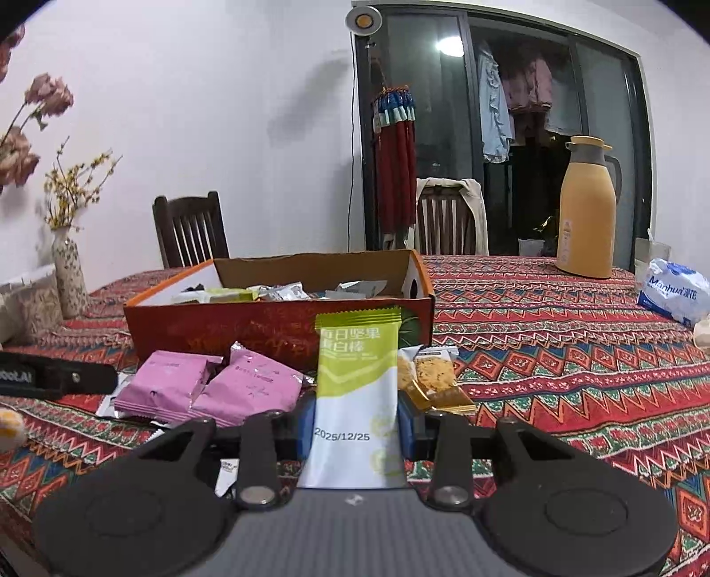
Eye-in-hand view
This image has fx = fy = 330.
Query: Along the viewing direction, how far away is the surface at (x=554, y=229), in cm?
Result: about 332.6 centimetres
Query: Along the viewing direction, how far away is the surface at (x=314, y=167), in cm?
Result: about 191.0 centimetres
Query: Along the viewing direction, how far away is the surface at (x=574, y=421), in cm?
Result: about 20.7 centimetres
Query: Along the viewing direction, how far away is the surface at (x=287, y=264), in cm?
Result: about 50.0 centimetres
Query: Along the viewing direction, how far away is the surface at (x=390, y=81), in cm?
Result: about 179.4 centimetres
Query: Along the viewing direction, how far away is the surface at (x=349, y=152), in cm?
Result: about 187.8 centimetres
